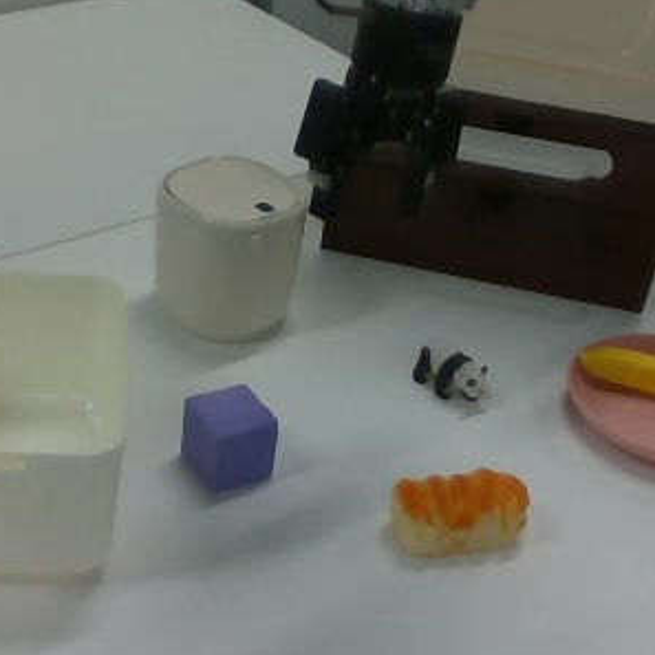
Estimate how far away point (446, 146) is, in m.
1.057
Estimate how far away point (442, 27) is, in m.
0.962
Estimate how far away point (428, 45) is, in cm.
96.3
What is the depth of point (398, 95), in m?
1.001
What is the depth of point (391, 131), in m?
1.012
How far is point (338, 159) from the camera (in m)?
0.991
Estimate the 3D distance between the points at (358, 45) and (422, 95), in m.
0.067
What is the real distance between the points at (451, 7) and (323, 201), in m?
0.168
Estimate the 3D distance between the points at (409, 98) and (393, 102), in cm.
2.0
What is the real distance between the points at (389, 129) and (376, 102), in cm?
2.8
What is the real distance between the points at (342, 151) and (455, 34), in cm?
11.6
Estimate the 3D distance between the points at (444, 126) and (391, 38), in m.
0.117
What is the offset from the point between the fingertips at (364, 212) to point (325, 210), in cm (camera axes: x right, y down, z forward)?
-3.3, 0.1, -3.8
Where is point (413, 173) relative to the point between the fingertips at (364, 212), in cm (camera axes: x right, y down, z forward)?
4.0, -3.2, 1.5
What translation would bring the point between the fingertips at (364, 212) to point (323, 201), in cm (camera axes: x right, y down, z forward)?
-3.5, -0.5, -4.1
